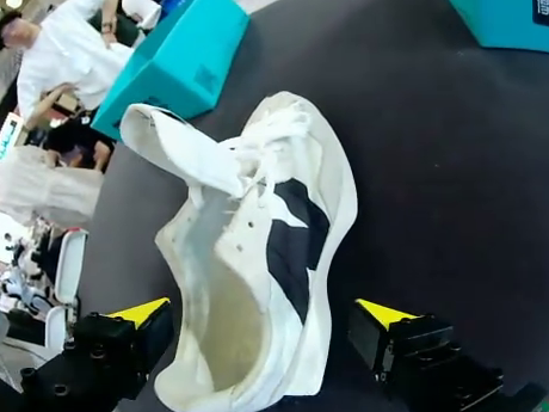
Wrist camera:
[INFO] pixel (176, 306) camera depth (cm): 30.3
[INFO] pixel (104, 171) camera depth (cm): 152.2
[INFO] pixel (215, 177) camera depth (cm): 12.5
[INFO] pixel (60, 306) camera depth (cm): 104.9
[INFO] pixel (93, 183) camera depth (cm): 123.6
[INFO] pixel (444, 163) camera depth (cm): 17.4
